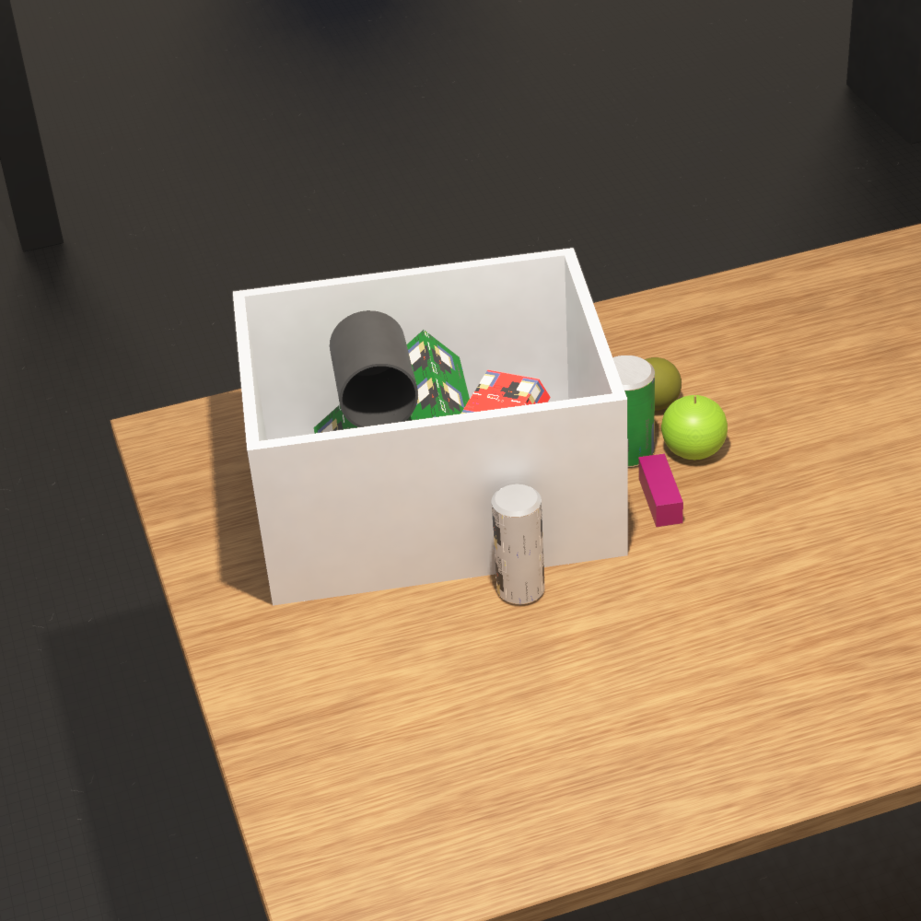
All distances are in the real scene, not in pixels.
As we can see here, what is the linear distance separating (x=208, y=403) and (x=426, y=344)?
36.1 cm

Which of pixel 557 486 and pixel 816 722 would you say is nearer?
pixel 816 722

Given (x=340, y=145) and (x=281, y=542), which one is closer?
(x=281, y=542)

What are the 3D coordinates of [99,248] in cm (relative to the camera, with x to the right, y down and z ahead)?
(-73.1, -43.0, 385.4)

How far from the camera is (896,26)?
12.846 ft

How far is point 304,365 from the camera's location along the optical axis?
2.259 m

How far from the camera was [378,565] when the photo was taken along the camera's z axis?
208.8cm

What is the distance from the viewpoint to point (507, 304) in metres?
2.247

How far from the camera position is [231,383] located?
3466 millimetres

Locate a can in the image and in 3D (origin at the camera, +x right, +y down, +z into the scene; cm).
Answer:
(518, 543), at (6.2, 8.9, 202.0)

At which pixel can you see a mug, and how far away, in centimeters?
(373, 385), 212.4 centimeters

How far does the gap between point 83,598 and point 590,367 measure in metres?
1.220

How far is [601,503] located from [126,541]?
127.8cm

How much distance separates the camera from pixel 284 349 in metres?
2.241

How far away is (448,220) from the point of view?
12.661 feet

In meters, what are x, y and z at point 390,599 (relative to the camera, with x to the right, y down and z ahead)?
(-0.077, 0.153, 2.099)

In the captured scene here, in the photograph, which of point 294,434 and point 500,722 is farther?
point 294,434

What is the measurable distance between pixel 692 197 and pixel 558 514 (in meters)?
1.925

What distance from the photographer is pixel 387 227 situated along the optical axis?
3.851 metres
